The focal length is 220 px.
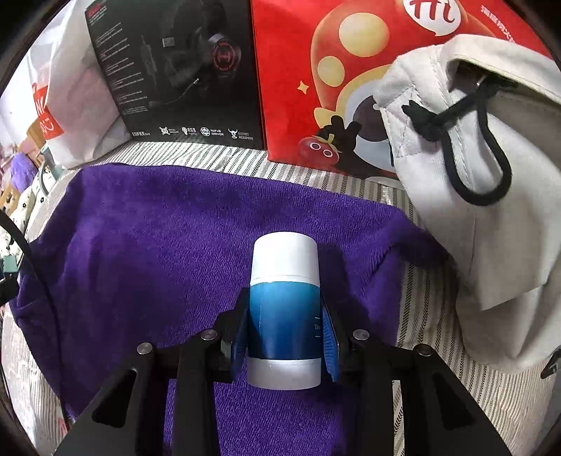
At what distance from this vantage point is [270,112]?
0.487 ft

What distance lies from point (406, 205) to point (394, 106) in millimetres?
106

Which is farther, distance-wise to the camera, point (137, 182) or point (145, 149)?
point (145, 149)

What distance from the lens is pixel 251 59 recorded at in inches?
4.64

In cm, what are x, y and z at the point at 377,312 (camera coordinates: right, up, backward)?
(4.7, -3.8, -9.8)

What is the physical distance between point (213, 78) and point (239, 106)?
3.6cm

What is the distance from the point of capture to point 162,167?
14.2cm

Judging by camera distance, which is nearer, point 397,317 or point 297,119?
point 397,317

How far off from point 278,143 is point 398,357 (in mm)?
169

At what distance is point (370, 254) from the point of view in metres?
0.116

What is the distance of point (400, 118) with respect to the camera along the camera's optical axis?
3.01 inches

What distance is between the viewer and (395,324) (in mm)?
88

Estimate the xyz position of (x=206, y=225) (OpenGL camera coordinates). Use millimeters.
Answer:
(-57, 9, -149)

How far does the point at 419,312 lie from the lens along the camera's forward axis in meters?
0.121

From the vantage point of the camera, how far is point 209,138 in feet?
0.660

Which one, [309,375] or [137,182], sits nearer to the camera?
[309,375]

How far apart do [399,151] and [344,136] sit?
5.6 cm
